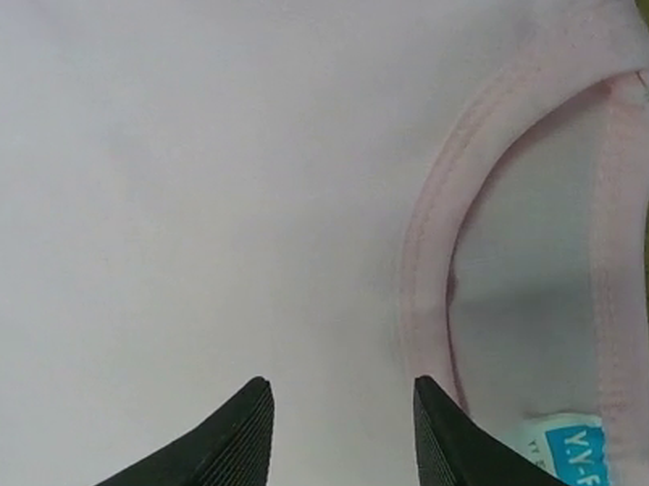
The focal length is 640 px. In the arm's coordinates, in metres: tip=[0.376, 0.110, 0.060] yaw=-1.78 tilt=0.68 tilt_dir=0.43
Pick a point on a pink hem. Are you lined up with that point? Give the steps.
Pink hem: pixel (602, 46)
Where the gripper would land if lowered vertically: (407, 331)
Error right in the picture ≈ 0.046 m
Error up in the picture ≈ 0.075 m
Picture right, in the arm's axes = (cos(yaw), sin(yaw)) = (cos(-1.78), sin(-1.78)) = (-0.208, -0.978)
Picture up, in the arm's axes = (-sin(yaw), cos(yaw)) = (0.978, -0.208)
Move = error right × picture right + error up × picture up = 0.046 × (-0.208, -0.978) + 0.075 × (0.978, -0.208) = (0.064, -0.061) m
New position = tip + move = (0.376, 0.110) + (0.064, -0.061) = (0.440, 0.049) m
Length of the move = √(0.064² + (-0.061)²) = 0.088 m
Lined up (within 0.02 m)? 0.088 ≥ 0.02, so no
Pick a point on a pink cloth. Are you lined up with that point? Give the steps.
Pink cloth: pixel (168, 159)
Where the gripper would land if lowered vertically: (407, 331)
Error right in the picture ≈ -0.079 m
Error up in the picture ≈ 0.047 m
Picture right, in the arm's axes = (cos(yaw), sin(yaw)) = (cos(-1.78), sin(-1.78)) = (-0.208, -0.978)
Picture up, in the arm's axes = (-sin(yaw), cos(yaw)) = (0.978, -0.208)
Move = error right × picture right + error up × picture up = -0.079 × (-0.208, -0.978) + 0.047 × (0.978, -0.208) = (0.062, 0.067) m
New position = tip + move = (0.376, 0.110) + (0.062, 0.067) = (0.438, 0.177) m
Length of the move = √(0.062² + 0.067²) = 0.091 m
Lined up (within 0.02 m)? 0.091 ≥ 0.02, so no
